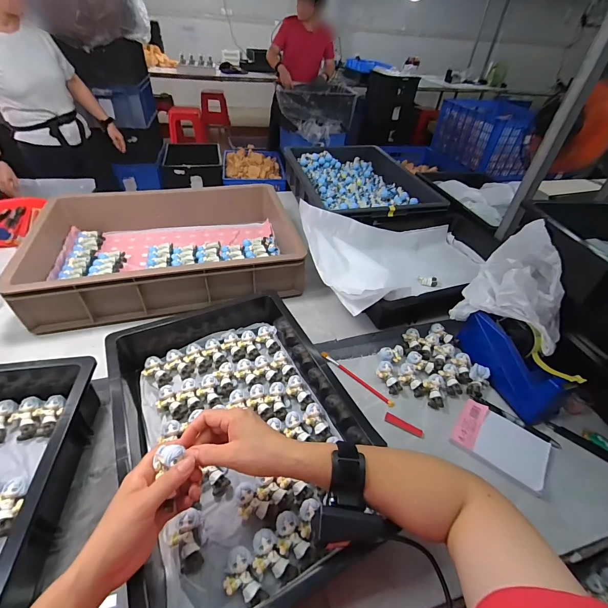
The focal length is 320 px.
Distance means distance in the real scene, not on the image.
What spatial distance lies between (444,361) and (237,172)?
209.7 cm

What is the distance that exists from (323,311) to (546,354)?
41.8 cm

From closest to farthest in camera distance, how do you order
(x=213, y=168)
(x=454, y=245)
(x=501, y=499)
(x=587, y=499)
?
(x=501, y=499) < (x=587, y=499) < (x=454, y=245) < (x=213, y=168)

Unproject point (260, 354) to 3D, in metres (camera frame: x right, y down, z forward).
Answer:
(-0.084, 0.098, 0.615)

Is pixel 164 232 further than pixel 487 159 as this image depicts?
No

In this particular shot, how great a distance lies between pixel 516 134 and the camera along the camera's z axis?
181.8cm

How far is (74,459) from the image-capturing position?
46.1cm

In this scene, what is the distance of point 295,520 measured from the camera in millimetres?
401

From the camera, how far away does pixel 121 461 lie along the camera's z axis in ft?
1.252

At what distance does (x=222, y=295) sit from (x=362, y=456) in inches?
18.69

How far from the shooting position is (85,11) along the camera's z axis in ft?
5.491

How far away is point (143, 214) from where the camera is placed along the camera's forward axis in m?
0.906

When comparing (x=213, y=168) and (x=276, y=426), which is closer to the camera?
(x=276, y=426)

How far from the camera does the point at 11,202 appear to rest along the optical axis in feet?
3.301

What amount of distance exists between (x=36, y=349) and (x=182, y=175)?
6.250ft

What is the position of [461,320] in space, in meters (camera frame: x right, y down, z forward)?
(0.312, 0.032, 0.625)

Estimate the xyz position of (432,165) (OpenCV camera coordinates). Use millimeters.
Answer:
(916, -989, 2249)

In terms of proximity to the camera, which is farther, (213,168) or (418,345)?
(213,168)

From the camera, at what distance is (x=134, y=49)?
194.8 centimetres

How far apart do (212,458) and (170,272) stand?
0.420 m

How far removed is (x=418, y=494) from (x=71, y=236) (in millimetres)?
980

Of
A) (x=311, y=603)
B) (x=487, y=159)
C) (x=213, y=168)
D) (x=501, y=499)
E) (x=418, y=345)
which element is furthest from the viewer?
(x=213, y=168)

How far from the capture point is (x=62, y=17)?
1.597 metres
